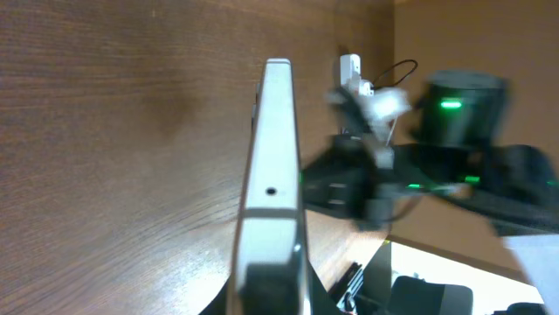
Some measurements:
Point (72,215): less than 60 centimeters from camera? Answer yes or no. Yes
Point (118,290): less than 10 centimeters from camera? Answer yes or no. No
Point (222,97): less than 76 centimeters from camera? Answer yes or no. Yes
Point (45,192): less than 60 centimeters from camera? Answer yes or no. Yes
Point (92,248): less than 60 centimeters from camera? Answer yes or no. Yes
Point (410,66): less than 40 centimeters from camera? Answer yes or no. No
